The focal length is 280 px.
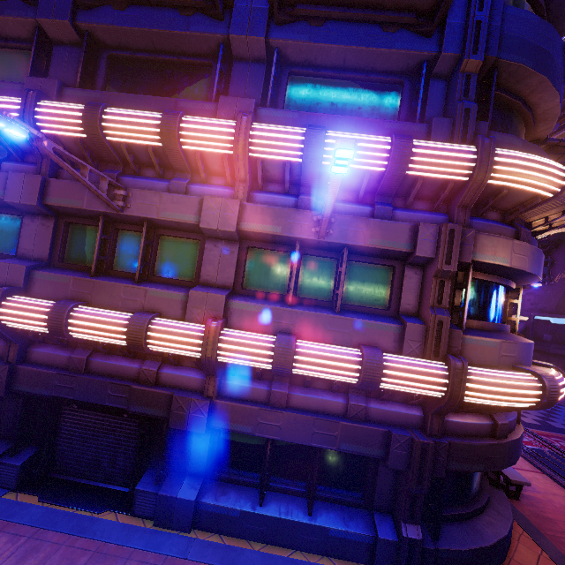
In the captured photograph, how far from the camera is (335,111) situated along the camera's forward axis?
24.4 feet

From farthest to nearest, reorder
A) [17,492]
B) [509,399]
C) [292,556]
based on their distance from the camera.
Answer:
[17,492]
[292,556]
[509,399]

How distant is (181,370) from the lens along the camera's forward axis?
706cm

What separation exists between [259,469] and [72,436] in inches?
196

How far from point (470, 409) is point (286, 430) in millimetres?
4083

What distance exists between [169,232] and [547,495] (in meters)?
15.2

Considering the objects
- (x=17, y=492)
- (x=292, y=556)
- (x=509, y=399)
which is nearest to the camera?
(x=509, y=399)

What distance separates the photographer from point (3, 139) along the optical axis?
23.2 ft

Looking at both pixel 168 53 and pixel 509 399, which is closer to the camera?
pixel 509 399

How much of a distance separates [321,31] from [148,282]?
7471 mm

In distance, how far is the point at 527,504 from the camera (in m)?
9.22

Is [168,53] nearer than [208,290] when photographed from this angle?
No

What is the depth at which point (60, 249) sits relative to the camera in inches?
299

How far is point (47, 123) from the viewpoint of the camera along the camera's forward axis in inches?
261

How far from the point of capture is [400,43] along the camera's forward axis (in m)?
6.67

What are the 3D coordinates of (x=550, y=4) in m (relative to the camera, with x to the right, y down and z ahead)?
(7.41, -7.68, 7.82)

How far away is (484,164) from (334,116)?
11.2ft

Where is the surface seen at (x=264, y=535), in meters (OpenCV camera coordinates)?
(-0.41, 5.75, 6.42)

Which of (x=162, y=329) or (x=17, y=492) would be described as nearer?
(x=162, y=329)

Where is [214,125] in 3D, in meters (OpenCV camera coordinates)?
(-1.51, -3.50, 6.31)

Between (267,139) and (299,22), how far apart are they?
3305mm

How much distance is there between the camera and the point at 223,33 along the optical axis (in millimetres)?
6953

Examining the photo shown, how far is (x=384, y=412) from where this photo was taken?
664cm
